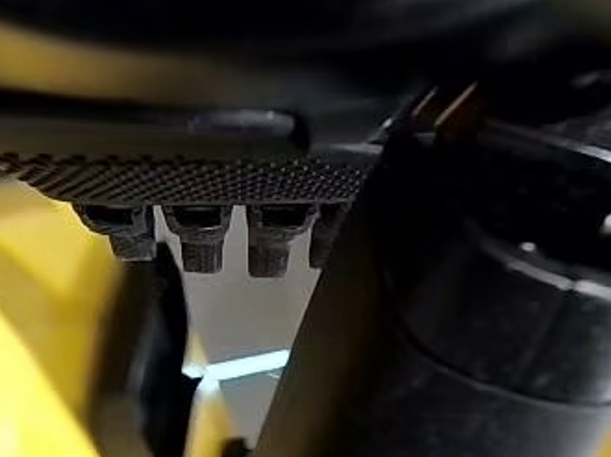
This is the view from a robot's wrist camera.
- How far off is the surface at x=350, y=185 from the surface at x=321, y=321? In centimetres, please.
- They're about 2.0 centimeters apart.
- Can you tell how far the surface at x=350, y=185 is from the camera? In centimetres, please.
- Approximately 7.8 centimeters.
- In the actual world, the surface at x=428, y=407 is how far from the surface at x=182, y=137? In centimetres, please.
- Just about 4.1 centimeters.
- how far away is the surface at x=182, y=137 from the camera in this shot
In centimetres, please.
- It's 6.6 centimeters away.
